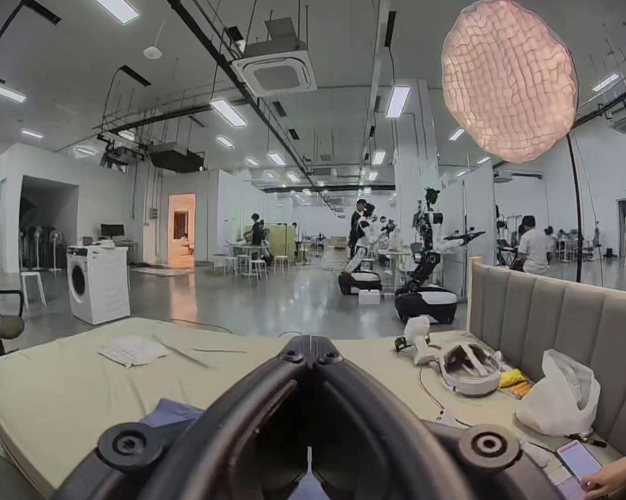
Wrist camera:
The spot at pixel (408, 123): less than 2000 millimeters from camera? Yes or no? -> no
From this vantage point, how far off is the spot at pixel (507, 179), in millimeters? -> 8159
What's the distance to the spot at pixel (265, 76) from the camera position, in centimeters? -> 311.2
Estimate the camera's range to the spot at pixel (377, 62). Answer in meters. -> 3.968
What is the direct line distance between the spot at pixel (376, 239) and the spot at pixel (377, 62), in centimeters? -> 337.6
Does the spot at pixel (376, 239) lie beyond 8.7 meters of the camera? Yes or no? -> no
